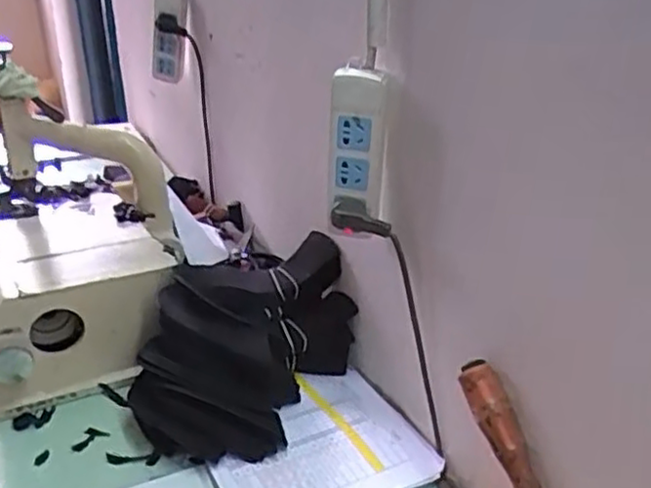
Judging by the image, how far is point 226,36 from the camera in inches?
40.85

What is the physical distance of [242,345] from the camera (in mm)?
751

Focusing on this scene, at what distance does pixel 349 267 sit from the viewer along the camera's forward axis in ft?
2.73

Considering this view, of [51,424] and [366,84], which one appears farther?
[51,424]

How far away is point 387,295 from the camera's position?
793 mm

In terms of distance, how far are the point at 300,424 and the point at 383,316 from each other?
15.4 centimetres

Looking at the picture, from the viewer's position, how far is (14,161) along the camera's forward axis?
943 millimetres

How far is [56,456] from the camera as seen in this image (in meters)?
0.75

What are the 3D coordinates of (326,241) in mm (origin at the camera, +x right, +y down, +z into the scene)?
(1, -3, 869)

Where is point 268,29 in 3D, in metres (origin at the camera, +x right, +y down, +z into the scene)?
(-0.073, -0.278, 0.923)

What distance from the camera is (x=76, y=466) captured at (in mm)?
743

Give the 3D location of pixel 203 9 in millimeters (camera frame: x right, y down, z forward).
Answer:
(-189, -363, 1103)

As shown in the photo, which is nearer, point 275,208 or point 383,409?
point 383,409

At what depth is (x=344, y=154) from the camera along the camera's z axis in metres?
0.69

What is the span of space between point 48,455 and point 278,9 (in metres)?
0.58

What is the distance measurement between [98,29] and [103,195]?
1952mm

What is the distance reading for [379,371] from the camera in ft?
2.75

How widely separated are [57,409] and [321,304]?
33.3 centimetres

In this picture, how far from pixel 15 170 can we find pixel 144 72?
0.65 metres

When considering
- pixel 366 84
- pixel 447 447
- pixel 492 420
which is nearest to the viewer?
pixel 492 420

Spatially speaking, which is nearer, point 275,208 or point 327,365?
point 327,365

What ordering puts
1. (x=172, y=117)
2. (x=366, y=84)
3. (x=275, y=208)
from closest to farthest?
(x=366, y=84)
(x=275, y=208)
(x=172, y=117)

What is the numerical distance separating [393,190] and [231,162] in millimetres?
591
